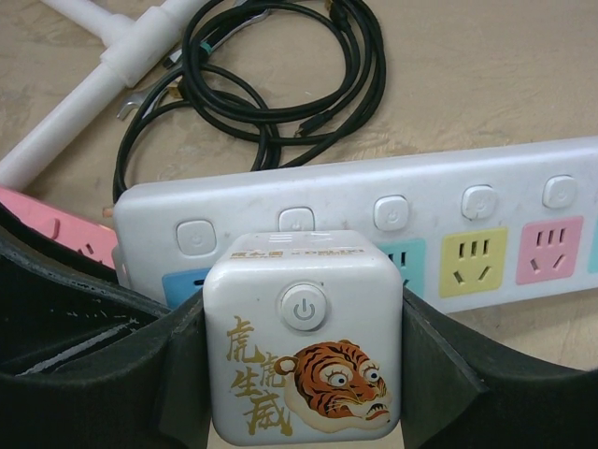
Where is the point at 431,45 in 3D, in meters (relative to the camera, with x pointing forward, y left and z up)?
(0.328, -0.108, 0.146)

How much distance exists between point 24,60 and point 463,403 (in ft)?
1.570

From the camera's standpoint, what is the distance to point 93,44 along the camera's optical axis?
39.1cm

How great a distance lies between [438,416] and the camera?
0.091 metres

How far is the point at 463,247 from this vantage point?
0.183 m

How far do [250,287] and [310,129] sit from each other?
21.8 centimetres

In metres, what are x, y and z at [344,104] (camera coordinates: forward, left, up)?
(0.312, -0.035, 0.092)

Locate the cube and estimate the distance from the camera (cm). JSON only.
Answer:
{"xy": [301, 375], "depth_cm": 10.8}

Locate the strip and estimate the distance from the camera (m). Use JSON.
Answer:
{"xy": [487, 187], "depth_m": 0.176}

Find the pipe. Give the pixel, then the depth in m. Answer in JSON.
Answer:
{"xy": [85, 94], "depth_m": 0.332}

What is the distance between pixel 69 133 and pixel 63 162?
2.7cm

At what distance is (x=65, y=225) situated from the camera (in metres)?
0.273

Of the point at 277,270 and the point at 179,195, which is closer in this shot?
the point at 277,270

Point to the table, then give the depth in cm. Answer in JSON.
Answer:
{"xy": [516, 75], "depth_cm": 30.5}

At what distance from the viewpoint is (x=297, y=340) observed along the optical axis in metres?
0.108

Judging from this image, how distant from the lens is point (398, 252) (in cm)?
17.9

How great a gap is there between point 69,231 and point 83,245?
1.4 cm

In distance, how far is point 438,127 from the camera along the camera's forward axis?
0.298m

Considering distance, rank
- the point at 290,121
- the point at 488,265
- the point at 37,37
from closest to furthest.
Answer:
the point at 488,265, the point at 290,121, the point at 37,37

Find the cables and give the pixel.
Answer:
(346, 83)

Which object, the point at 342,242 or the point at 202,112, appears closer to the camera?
the point at 342,242

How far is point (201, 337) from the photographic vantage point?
4.57 inches
